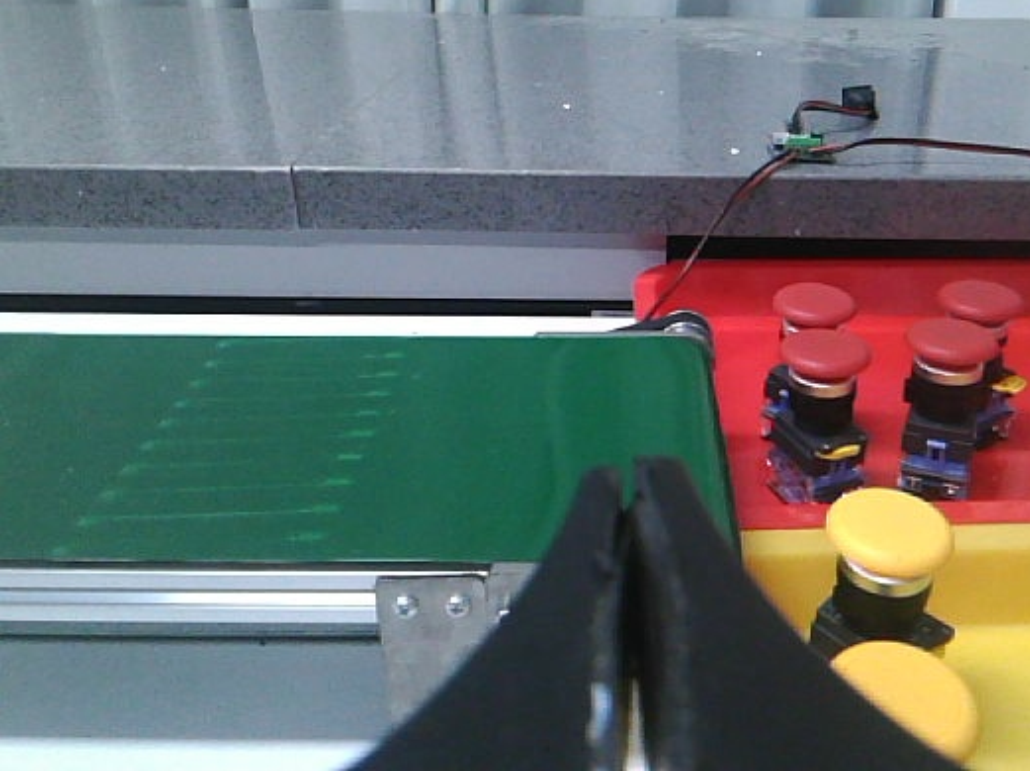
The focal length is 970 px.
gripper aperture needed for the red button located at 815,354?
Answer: around 3.5 centimeters
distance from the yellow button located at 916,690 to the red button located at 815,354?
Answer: around 17.4 centimeters
